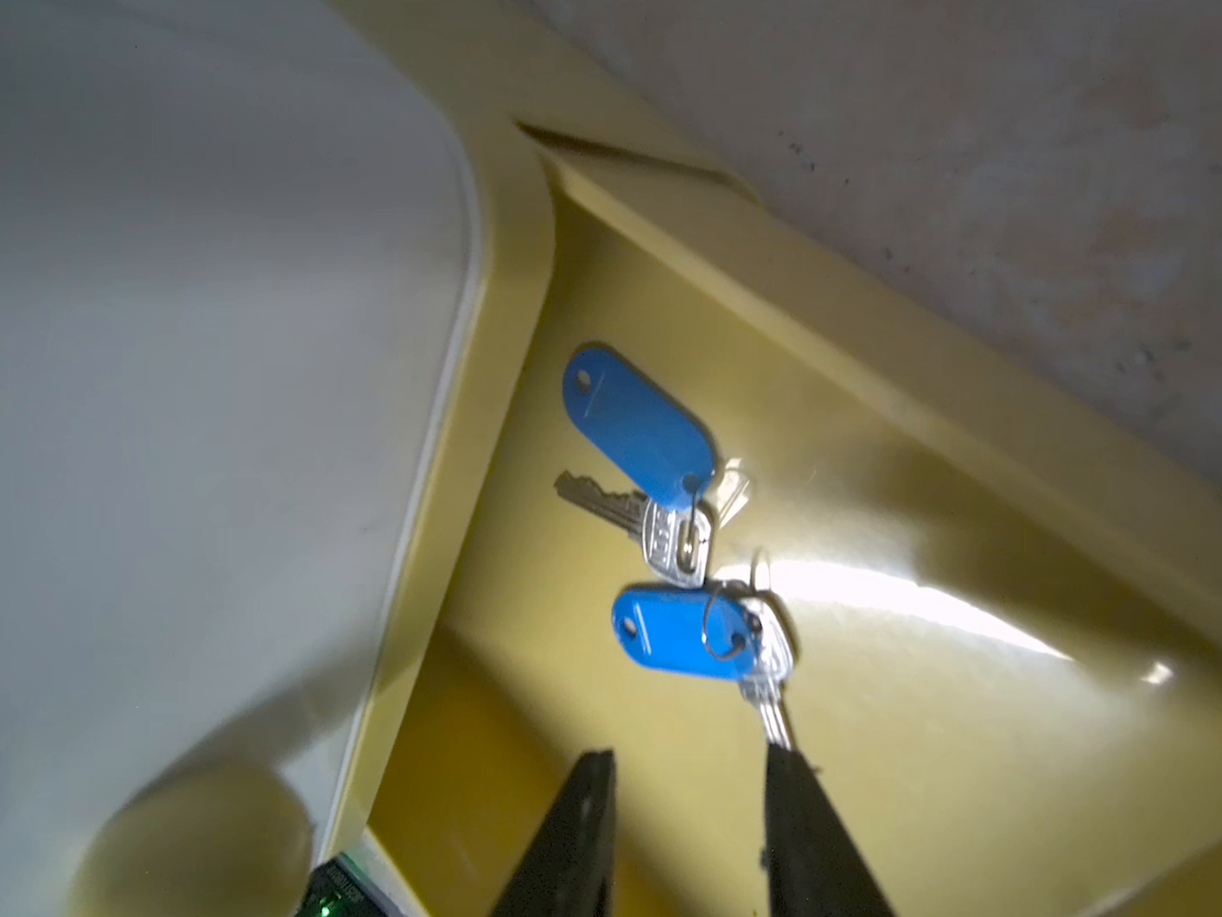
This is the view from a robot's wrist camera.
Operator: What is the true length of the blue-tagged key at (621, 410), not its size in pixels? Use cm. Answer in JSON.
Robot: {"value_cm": 4.9}
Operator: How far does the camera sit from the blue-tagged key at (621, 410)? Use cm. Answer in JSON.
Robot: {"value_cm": 15.1}
